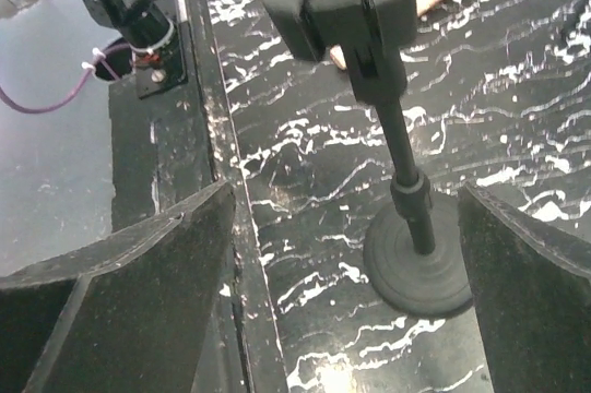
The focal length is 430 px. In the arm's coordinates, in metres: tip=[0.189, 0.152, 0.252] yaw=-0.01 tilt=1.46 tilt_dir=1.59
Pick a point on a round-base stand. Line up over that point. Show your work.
Round-base stand: at (426, 286)
Where the gripper would land: (410, 323)
Gap right in the picture ≈ 0.017 m
Gap up in the picture ≈ 0.024 m
Picture right, in the arm's axes = (cos(yaw), sin(yaw)) = (cos(-0.01), sin(-0.01)) = (1.000, -0.010)
Picture up, in the arm's axes = (-sin(yaw), cos(yaw)) = (0.010, 1.000)
Move = gap right × picture right + gap up × picture up = 0.017 × (1.000, -0.010) + 0.024 × (0.010, 1.000) = (0.017, 0.024) m
Goal = tip + move = (0.189, 0.152) + (0.017, 0.024) = (0.206, 0.176) m
Distance to move = √(0.017² + 0.024²) = 0.029 m
Already lined up (within 0.02 m)? 0.029 ≥ 0.02, so no
